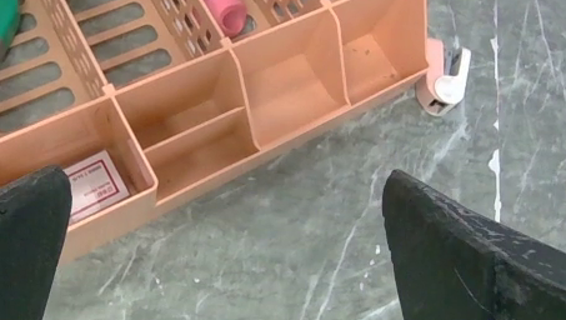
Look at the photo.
So how far is point (145, 85) from point (141, 284), in millimetres? Just the number.
138
So how far is point (499, 120) from point (116, 20), in millimetres? Just the number.
339
So how far is point (471, 158) from point (81, 114), in millimetres? Just the number.
319
Quick one: point (471, 158) or point (255, 150), which is farther out from the camera?
point (471, 158)
Would point (116, 20) be more than 660 millimeters from the camera in this shot?
nope
